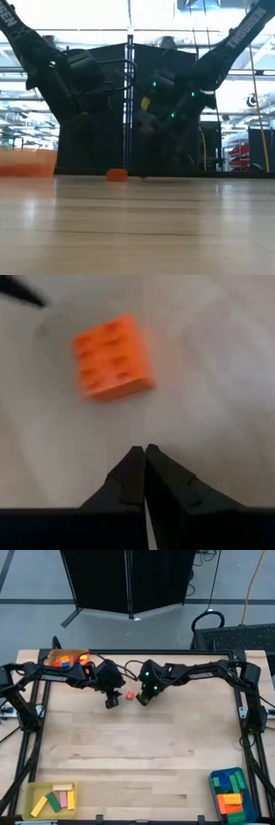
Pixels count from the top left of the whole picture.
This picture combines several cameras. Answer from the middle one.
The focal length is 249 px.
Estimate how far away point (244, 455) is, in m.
0.102
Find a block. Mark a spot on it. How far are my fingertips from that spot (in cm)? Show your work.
Where the fingertips would meet: pixel (144, 456), depth ≈ 10.9 cm
Block: pixel (112, 356), depth ≈ 11.5 cm
Forward = object depth - fingertip depth = 11.5 - 10.9 = 0.6 cm
Right of the fingertips ≈ -1.4 cm
Down from the fingertips ≈ -4.5 cm
Straight-line distance = √(forward² + right² + down²) = √(0.6² + (-1.4)² + (-4.5)²) = 4.8 cm
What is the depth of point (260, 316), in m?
0.105
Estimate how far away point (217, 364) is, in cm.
11.0
